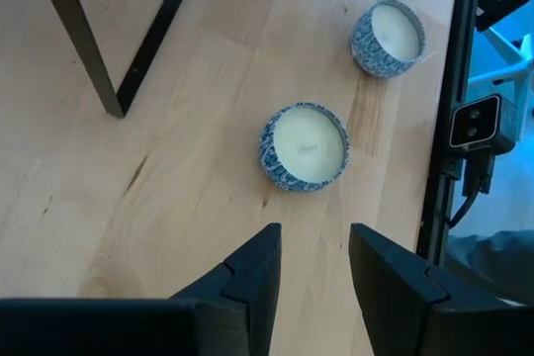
Forward gap along the tool axis between gripper tips and the blue patterned tin at (305, 146)?
1) 21.8cm
2) 12.1cm
2)
